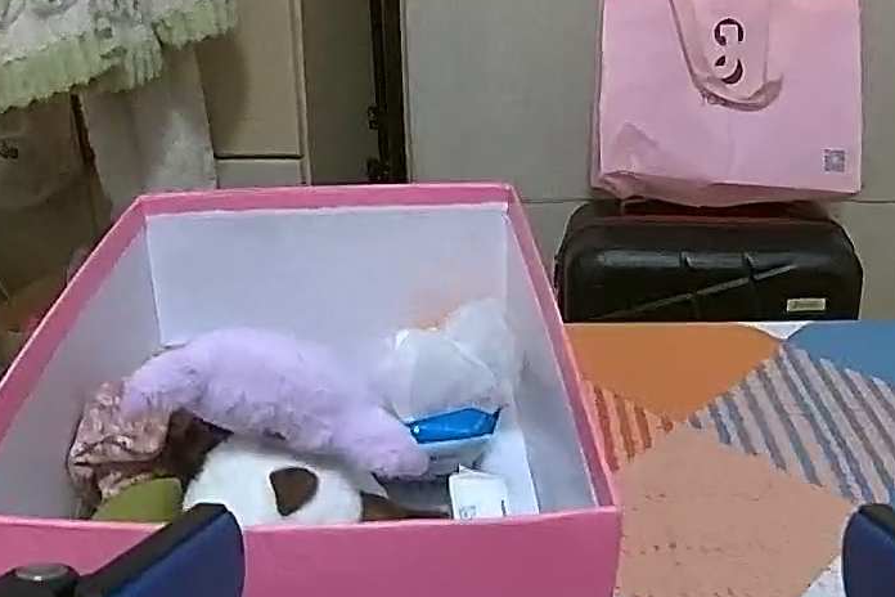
[request] Hit the purple plush from its left side, as seen in the image: would it move toward the picture's middle?
[reply] yes
[request] If the image were rotated by two quarter turns, would the purple plush sit on the right or left?
[reply] right
